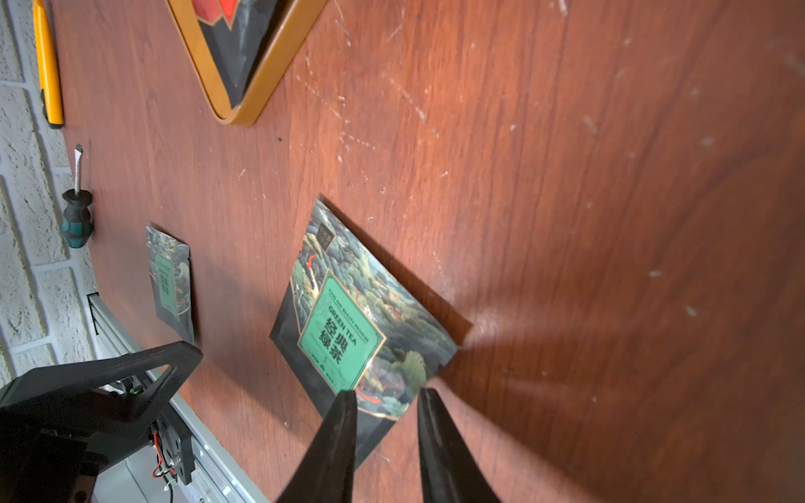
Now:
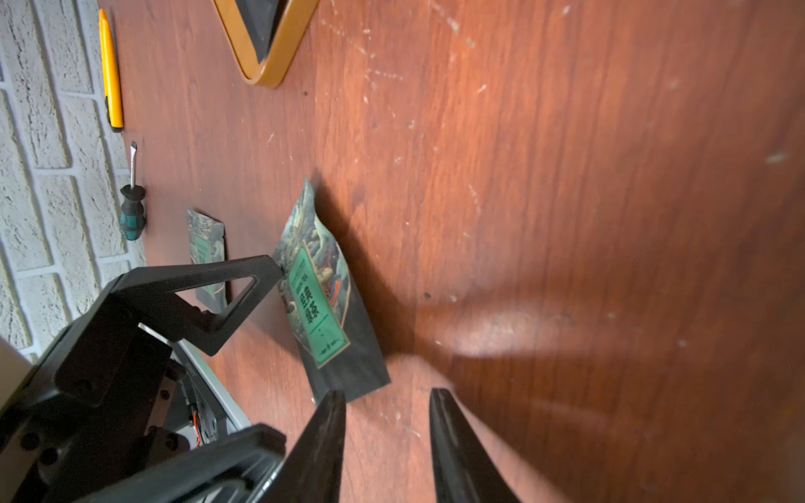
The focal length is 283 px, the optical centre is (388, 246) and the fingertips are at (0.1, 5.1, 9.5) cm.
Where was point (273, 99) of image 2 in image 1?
[245, 136]
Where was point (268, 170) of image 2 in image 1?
[239, 203]
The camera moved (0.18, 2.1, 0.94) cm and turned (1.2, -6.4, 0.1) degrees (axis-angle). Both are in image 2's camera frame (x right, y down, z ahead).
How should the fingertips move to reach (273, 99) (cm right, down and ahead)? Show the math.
Same point in image 1: (245, 136)
Lens distortion: small
With the camera's turn undone = (245, 136) rotated by (-1.2, 6.4, -0.1) degrees = (283, 148)
Shift in y = 148 - 99 = 49 px
Pixels from centre = 148 - 246 = -98 px
Depth = (focal length * move down - pixels from centre * move ahead) / shift = (283 * 2.1 - (-98) * 0.94) / 49 = (594.3 - (-92.12)) / 49 = 686.42 / 49 = 14.0 cm
Right of the camera ~ -5.7 cm
Down from the camera ~ -6.8 cm
From the fingertips = (right, down, depth) - fingertips = (-5.7, -6.8, 14.0) - (0.1, 5.1, 9.5) = (-5.8, -11.9, 4.5) cm
Is that point where the fingertips would close? no
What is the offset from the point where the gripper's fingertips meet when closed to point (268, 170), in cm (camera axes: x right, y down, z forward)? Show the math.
Same point in image 1: (239, 203)
Lens distortion: small
With the camera's turn undone = (239, 203) rotated by (-1.2, 6.4, -0.1) degrees = (278, 211)
Shift in y = 211 - 170 = 41 px
Pixels from centre = 211 - 246 = -35 px
Depth = (focal length * move down - pixels from centre * move ahead) / shift = (283 * 2.1 - (-35) * 0.94) / 41 = (594.3 - (-32.9)) / 41 = 627.2 / 41 = 15.3 cm
Right of the camera ~ -6.5 cm
Down from the camera ~ -3.8 cm
From the fingertips = (right, down, depth) - fingertips = (-6.5, -3.8, 15.3) - (0.1, 5.1, 9.5) = (-6.6, -8.9, 5.8) cm
Is that point where the fingertips would close? no
